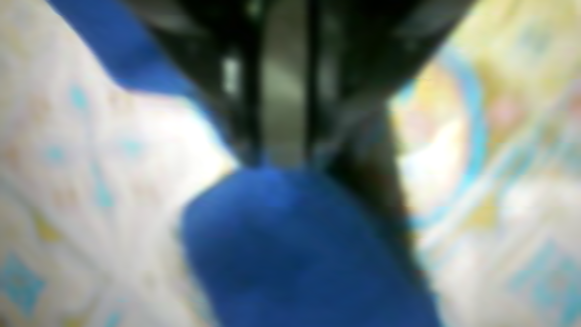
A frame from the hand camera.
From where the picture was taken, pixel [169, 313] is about 26.6 centimetres away.
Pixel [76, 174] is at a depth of 25.7 centimetres.
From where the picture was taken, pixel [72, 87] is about 24.2 centimetres away.
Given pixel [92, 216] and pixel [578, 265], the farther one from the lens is pixel [92, 216].
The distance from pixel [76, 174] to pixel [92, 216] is 2.1 centimetres.
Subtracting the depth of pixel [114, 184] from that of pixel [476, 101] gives -5.9 centimetres.
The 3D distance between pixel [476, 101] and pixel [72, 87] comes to 17.3 centimetres.
